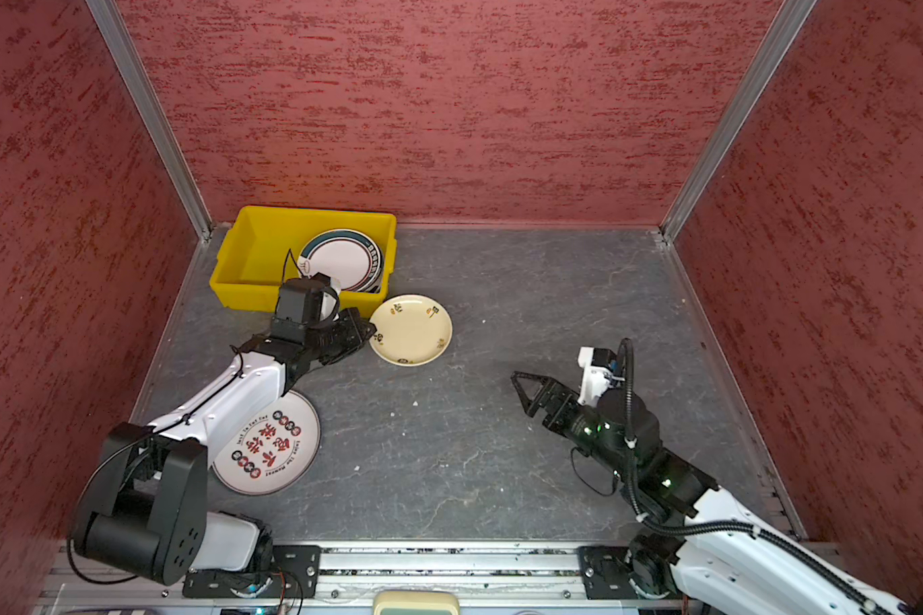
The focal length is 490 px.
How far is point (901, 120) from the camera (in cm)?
69.0
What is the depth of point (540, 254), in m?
1.20
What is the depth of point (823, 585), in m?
0.47
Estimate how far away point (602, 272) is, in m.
1.17
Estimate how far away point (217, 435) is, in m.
0.50
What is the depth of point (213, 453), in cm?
48.9
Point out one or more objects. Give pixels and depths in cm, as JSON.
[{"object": "aluminium base rail", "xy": [486, 585], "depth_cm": 74.2}, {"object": "white plate red characters", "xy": [278, 453], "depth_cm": 86.8}]
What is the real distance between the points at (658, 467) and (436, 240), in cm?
73.9
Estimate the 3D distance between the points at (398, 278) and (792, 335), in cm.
77.0
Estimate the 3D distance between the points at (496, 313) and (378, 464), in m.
0.41
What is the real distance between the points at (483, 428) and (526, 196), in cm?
58.7
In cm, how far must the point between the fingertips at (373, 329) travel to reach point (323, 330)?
14.6
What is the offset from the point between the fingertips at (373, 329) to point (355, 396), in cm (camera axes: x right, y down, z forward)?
-4.1, 13.8, 6.0
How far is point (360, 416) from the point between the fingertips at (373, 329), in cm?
17.3
